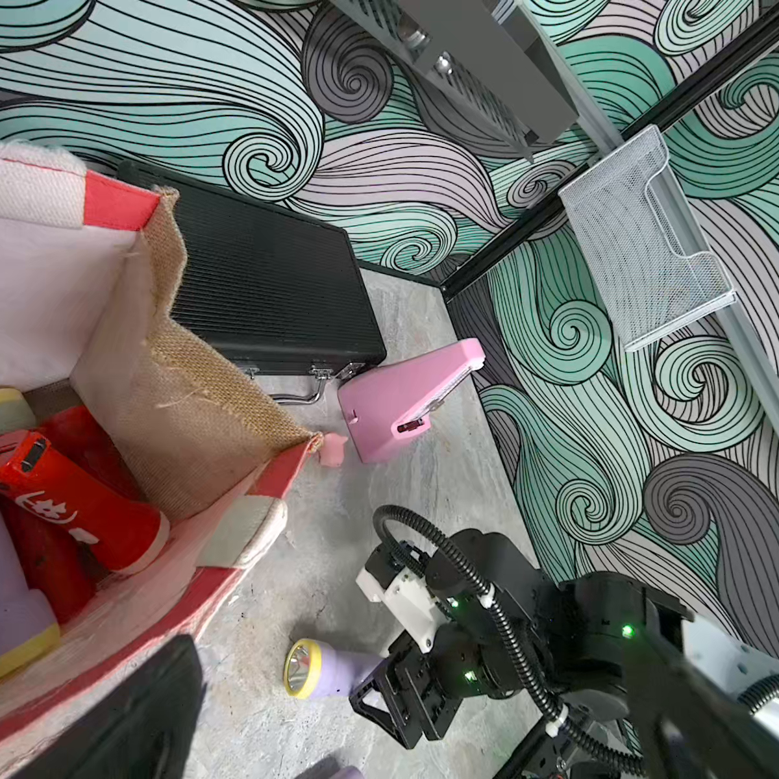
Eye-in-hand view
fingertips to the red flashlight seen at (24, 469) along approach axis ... 0.14 metres
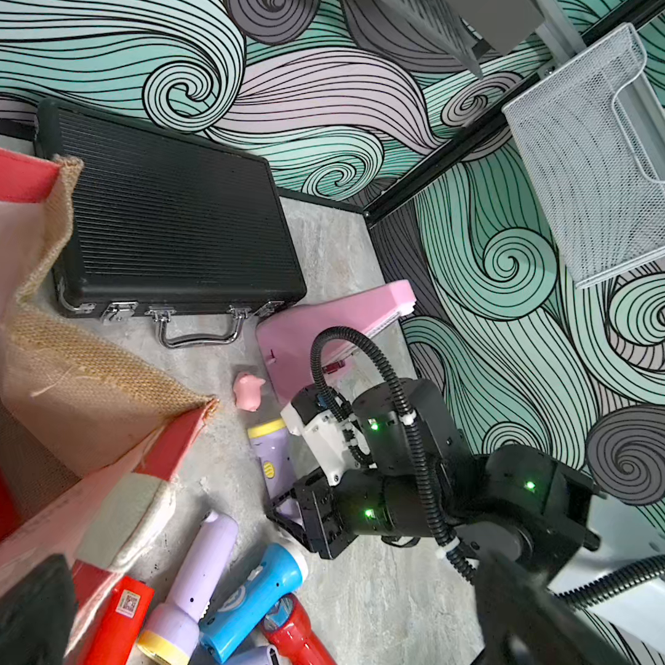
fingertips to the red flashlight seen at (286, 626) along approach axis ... 0.18 metres
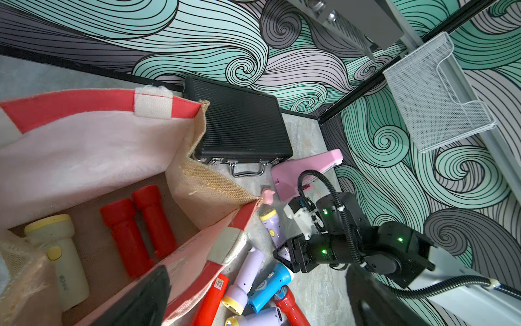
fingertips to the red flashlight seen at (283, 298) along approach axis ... 0.19 metres
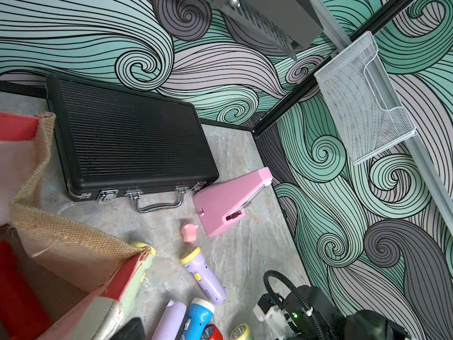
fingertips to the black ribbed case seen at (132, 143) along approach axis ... 0.36 metres
